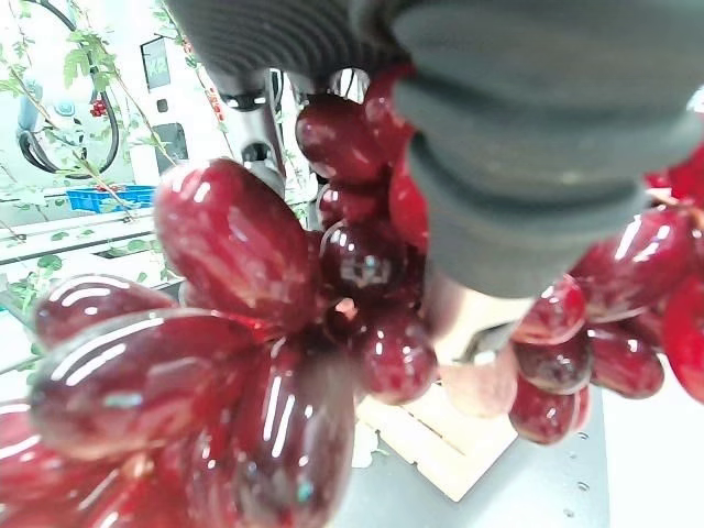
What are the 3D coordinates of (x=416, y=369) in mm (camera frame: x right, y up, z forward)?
(12, -18, 74)

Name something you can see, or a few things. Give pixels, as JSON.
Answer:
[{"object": "red grapes", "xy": [241, 331]}]

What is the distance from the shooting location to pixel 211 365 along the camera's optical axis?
0.06 m

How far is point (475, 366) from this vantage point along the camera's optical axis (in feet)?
0.29

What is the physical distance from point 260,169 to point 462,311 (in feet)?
0.26

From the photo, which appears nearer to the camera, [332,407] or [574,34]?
[574,34]

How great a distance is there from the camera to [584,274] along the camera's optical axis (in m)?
0.09

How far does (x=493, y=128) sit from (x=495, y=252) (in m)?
0.02

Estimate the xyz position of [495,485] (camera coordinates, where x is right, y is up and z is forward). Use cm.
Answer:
(15.1, -22.6, 38.5)

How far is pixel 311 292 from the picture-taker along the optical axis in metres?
0.08

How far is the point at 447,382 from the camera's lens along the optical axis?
0.10 meters

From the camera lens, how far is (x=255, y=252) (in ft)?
0.22

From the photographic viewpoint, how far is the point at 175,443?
2.50 inches

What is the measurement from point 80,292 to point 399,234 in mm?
67

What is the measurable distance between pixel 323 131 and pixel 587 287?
8.0cm

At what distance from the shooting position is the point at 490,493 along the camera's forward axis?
0.38 m

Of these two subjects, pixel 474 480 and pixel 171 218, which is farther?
pixel 474 480

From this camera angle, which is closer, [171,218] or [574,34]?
[574,34]
